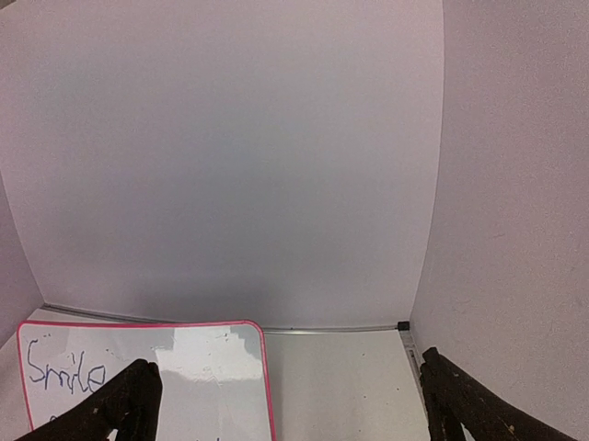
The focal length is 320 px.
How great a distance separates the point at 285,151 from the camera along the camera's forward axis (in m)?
0.604

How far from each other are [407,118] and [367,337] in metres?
0.515

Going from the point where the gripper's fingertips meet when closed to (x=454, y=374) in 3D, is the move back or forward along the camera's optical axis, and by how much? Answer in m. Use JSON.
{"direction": "back", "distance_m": 0.020}

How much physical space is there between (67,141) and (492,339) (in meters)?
0.930

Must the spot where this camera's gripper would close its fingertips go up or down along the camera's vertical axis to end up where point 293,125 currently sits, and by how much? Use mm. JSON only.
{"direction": "up", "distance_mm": 232}

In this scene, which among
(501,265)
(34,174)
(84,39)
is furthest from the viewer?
(34,174)

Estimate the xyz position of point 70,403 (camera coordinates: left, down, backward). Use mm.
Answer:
(339, 286, -356)

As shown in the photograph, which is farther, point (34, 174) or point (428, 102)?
point (34, 174)

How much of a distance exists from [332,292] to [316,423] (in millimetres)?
313

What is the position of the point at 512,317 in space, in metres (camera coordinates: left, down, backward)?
(-0.303, 0.130, -0.340)

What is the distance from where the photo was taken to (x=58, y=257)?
752 mm

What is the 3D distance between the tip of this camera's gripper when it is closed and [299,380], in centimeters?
59.6

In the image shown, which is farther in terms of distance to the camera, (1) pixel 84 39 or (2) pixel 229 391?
(1) pixel 84 39

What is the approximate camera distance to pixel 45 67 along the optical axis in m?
0.532

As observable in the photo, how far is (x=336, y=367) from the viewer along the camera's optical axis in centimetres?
64.7

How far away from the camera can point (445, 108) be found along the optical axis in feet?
1.747

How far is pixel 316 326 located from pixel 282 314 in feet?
0.315

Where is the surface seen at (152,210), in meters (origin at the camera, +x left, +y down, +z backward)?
(0.306, -0.023, -0.673)

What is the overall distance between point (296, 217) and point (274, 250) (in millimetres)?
94

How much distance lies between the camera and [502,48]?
0.323 metres

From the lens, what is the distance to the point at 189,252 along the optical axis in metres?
0.713

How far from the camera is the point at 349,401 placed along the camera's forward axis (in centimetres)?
55.6

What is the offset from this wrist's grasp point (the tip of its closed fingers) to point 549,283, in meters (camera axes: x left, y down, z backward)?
(-0.297, 0.020, -0.177)

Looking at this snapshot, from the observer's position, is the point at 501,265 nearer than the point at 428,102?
Yes

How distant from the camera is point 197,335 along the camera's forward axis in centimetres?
41.4

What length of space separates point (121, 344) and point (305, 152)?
0.466 metres

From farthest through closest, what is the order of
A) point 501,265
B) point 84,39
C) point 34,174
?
point 34,174, point 84,39, point 501,265
